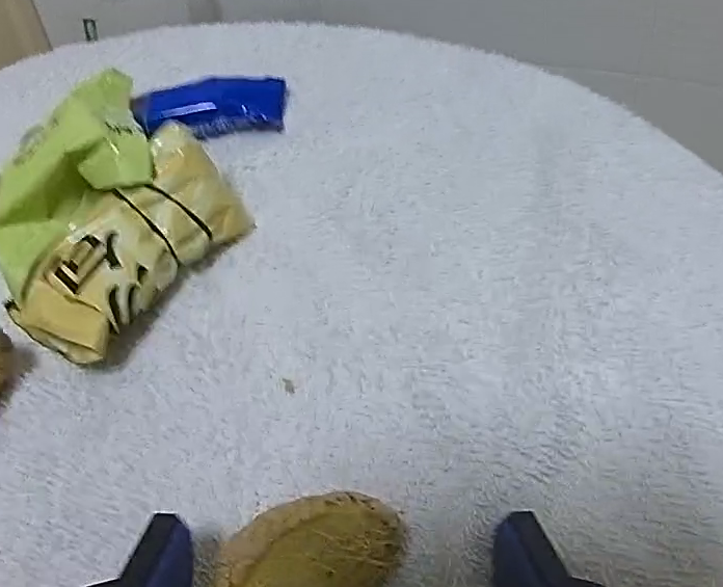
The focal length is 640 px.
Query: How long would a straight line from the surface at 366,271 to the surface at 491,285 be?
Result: 3.2 centimeters
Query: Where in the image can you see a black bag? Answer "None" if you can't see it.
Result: None
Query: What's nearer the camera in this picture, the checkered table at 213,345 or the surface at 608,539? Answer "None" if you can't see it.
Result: None
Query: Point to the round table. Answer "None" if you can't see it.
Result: 561,303
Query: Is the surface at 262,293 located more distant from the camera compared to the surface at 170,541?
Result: yes
